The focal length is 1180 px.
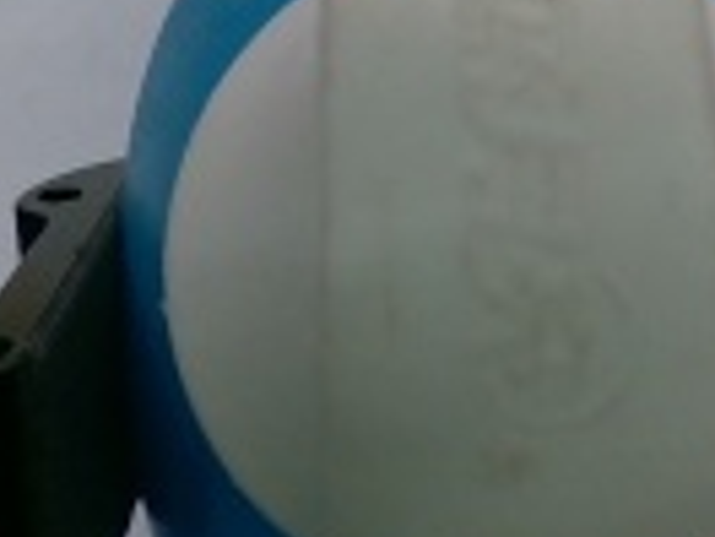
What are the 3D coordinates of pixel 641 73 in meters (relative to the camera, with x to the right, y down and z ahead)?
(0.016, -0.011, 0.067)

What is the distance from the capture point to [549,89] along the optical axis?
6.7 centimetres

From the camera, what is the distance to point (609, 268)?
0.221ft

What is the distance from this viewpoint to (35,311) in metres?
0.082

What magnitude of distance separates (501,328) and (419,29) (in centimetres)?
1.8

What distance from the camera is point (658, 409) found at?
6.9cm

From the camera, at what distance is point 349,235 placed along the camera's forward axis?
6.7 centimetres

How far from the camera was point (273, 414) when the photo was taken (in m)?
0.071

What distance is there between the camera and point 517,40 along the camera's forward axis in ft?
0.221

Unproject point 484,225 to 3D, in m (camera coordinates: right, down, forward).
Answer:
(0.007, -0.003, 0.067)

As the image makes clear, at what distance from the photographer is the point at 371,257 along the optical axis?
0.221 feet

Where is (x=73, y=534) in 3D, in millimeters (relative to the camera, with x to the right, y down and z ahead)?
(-20, 19, 84)

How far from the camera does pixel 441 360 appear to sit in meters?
0.068

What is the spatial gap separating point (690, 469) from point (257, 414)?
1.02 inches
